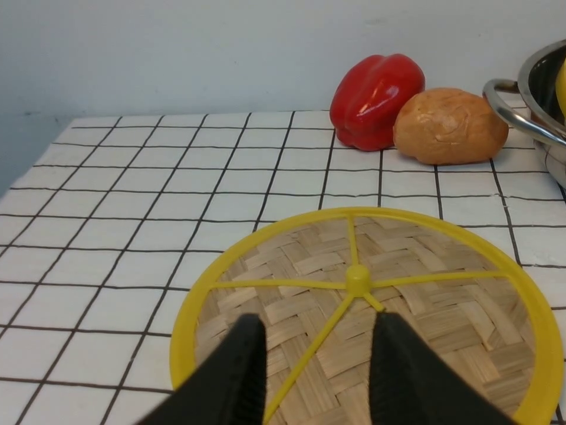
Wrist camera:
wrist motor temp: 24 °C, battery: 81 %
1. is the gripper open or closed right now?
The gripper looks open, with a gap between its two dark fingers.
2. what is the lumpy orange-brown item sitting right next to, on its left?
It's right next to the shiny red item.
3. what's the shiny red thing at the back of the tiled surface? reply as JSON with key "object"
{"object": "red bell pepper, possibly a toy one"}
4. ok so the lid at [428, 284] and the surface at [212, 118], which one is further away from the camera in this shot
the surface at [212, 118]
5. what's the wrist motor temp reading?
The wrist motor temp is 24 °C.
